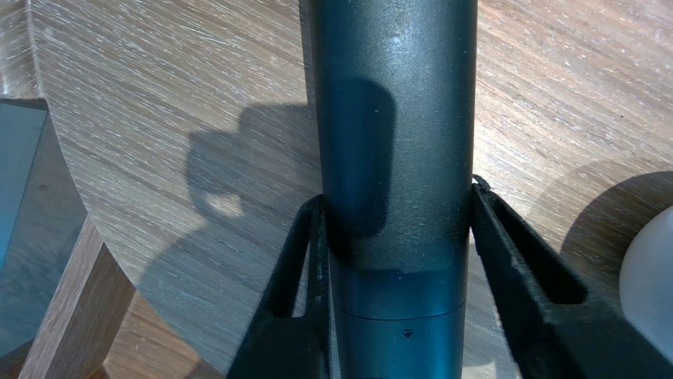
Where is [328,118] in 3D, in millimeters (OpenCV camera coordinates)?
(-3, -21, 99)

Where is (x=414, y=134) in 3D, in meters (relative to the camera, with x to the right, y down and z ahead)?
(0.021, -0.015, 0.092)

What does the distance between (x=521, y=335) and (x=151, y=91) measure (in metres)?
0.148

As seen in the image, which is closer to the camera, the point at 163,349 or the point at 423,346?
the point at 423,346

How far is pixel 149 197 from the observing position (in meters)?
0.142

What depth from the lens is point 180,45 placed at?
13.2 cm

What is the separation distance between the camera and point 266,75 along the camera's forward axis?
134 mm

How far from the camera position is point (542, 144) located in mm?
137

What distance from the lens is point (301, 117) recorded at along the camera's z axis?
136 mm

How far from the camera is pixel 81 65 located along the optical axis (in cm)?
13.2

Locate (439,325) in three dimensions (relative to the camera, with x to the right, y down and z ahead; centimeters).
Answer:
(3.2, 4.2, 10.7)

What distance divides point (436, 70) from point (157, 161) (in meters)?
0.114

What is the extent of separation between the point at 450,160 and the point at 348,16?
4.8 cm

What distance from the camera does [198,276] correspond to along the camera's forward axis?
0.483ft

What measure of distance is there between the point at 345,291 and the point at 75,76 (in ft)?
0.438

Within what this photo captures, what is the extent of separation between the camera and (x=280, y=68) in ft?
0.440

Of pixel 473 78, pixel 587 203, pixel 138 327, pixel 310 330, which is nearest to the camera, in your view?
pixel 310 330

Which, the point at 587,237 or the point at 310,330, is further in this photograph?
the point at 587,237

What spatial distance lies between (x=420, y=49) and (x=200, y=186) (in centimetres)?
10.1

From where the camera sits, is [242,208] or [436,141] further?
[242,208]

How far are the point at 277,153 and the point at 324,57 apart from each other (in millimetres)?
52

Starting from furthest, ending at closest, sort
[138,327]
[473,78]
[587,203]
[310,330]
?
[138,327]
[587,203]
[473,78]
[310,330]

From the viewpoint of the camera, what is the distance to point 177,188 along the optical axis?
0.463ft
